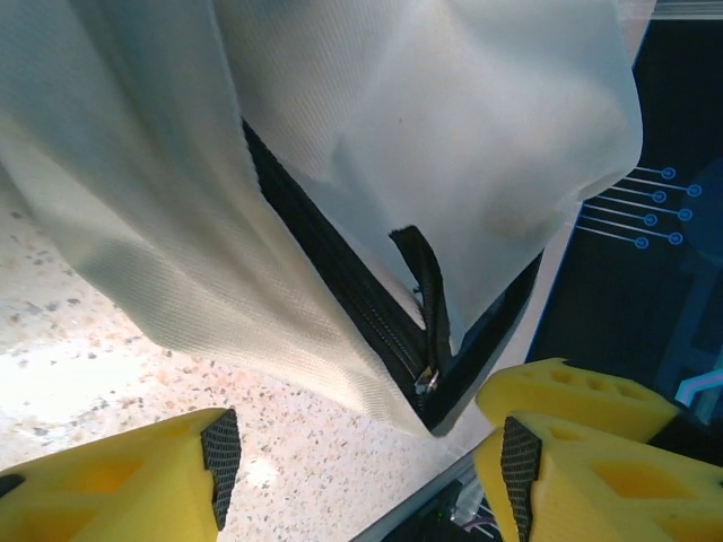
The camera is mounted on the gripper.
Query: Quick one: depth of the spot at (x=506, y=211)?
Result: around 186 mm
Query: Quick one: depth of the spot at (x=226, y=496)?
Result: around 89 mm
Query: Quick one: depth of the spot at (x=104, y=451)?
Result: around 71 mm
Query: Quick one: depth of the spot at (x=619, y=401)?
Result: around 151 mm
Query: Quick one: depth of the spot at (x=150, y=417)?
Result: around 153 mm
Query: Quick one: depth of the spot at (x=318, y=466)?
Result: around 259 mm
